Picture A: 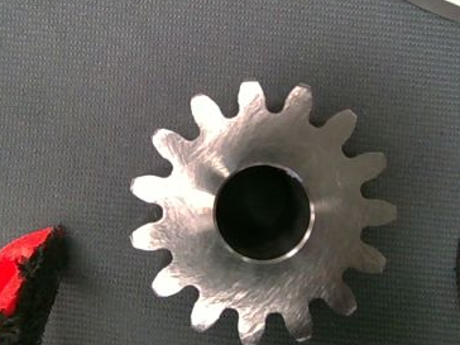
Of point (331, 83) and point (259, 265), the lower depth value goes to point (259, 265).
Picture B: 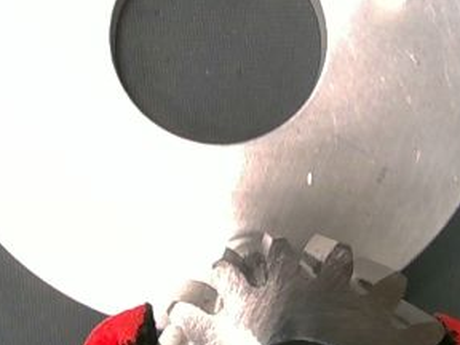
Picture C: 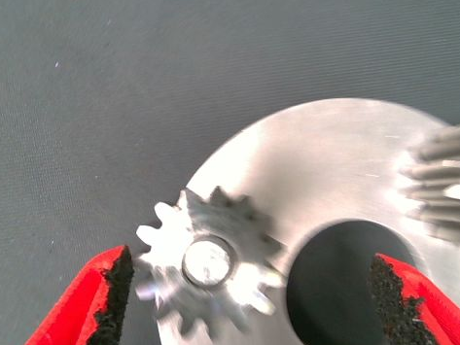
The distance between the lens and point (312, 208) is 5.1 in.
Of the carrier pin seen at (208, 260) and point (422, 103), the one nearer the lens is the carrier pin seen at (208, 260).
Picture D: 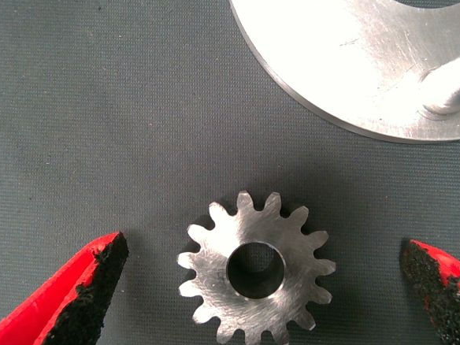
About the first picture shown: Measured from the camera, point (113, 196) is 3.9 in away.
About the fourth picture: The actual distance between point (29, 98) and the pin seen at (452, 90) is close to 5.2 in.
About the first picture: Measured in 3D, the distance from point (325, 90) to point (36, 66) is 2.3 in.
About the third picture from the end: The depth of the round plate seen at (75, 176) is 5.4 in.
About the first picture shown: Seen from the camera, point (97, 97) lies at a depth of 3.8 in.
